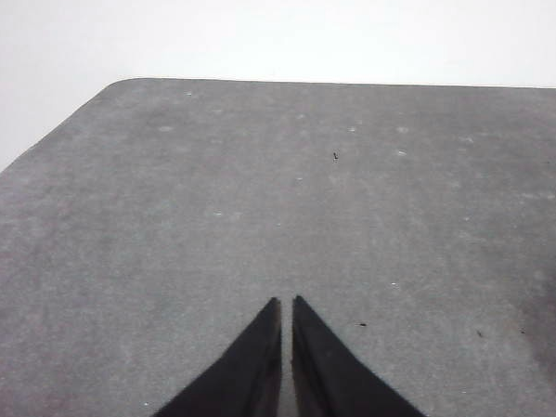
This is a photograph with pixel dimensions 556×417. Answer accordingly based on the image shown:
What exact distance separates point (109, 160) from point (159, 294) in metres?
0.226

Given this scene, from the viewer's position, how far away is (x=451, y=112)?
0.602 metres

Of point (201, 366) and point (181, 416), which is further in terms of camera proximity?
point (201, 366)

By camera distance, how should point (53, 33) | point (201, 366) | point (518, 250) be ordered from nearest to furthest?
point (201, 366), point (518, 250), point (53, 33)

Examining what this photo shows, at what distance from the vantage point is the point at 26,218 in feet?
1.206

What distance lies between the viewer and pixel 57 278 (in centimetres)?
30.5

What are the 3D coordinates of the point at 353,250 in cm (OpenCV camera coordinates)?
(6.0, 3.4, 33.6)

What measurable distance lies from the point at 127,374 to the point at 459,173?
371 mm

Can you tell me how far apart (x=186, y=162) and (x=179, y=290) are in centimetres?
19.8

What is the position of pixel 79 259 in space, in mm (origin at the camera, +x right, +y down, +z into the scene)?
(-149, 39, 323)

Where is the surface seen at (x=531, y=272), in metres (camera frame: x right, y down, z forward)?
(0.191, 0.048, 0.315)

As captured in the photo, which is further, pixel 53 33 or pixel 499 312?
pixel 53 33

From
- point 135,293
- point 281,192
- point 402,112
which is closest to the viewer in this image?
point 135,293

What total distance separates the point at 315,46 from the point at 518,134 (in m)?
0.330

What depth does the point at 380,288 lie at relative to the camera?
300 millimetres

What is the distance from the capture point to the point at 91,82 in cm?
70.5

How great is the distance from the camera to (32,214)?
373mm

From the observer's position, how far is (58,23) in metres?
0.659

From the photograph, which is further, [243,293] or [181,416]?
[243,293]

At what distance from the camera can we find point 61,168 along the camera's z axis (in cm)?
44.4

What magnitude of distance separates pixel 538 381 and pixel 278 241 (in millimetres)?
196

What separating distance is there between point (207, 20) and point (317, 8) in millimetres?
172

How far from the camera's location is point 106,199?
395 mm
